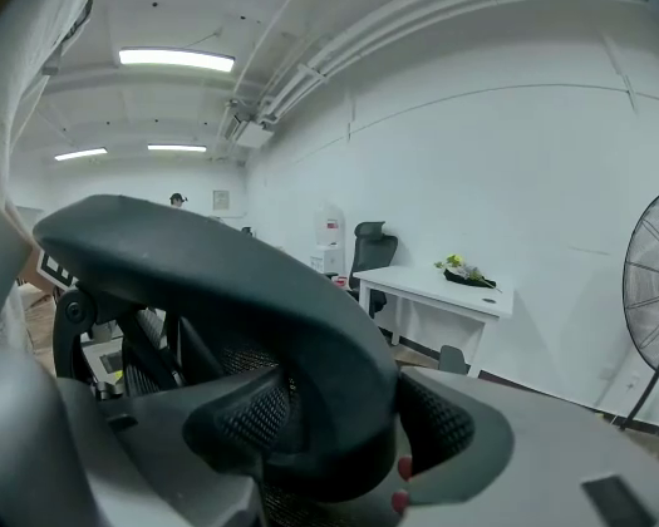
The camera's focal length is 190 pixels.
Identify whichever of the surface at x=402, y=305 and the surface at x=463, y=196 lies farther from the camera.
surface at x=402, y=305
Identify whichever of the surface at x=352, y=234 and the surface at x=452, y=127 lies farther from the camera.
surface at x=352, y=234
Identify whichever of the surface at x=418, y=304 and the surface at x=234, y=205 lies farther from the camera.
surface at x=234, y=205
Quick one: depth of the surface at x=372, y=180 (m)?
1.97
